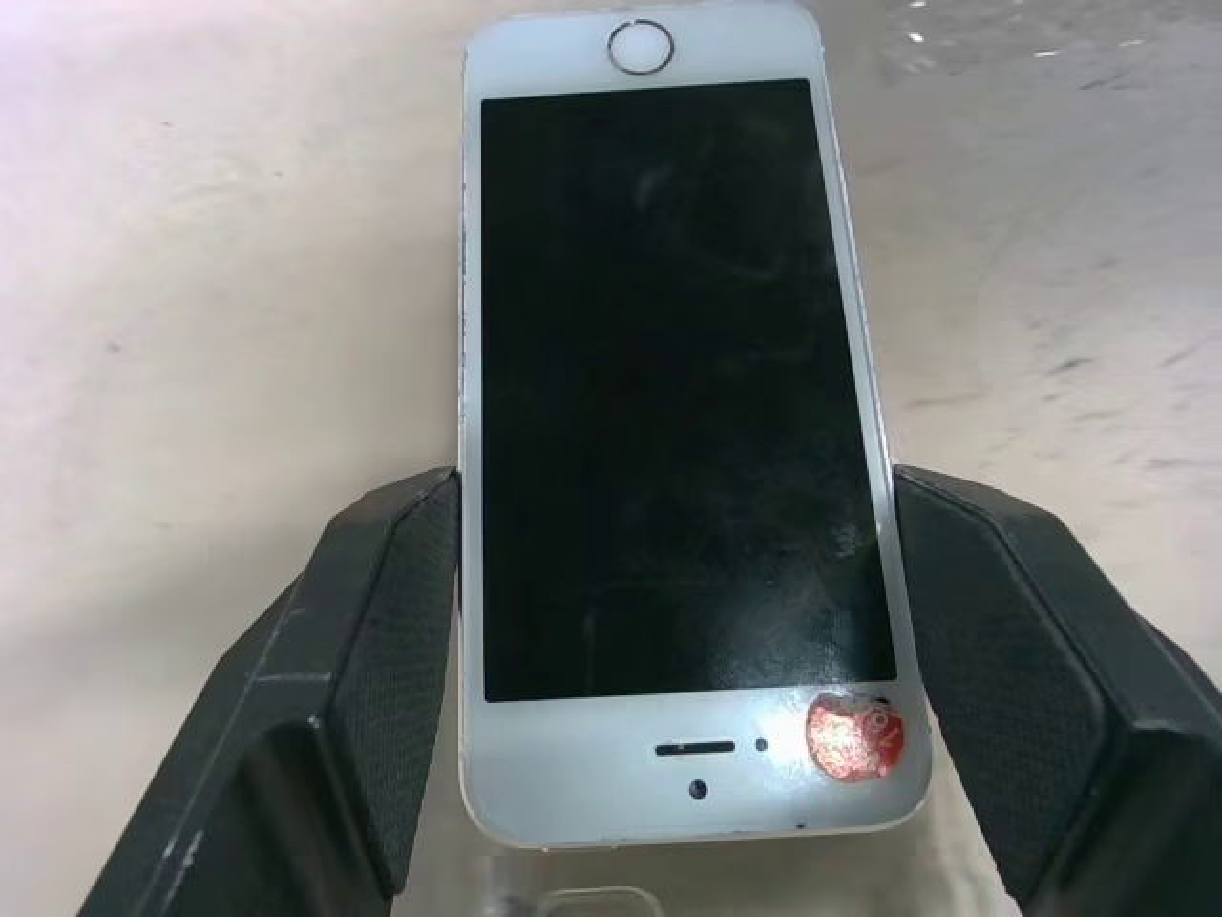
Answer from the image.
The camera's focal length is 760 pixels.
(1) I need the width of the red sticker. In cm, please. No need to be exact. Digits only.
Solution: 1
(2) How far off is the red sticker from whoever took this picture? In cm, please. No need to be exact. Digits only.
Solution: 9
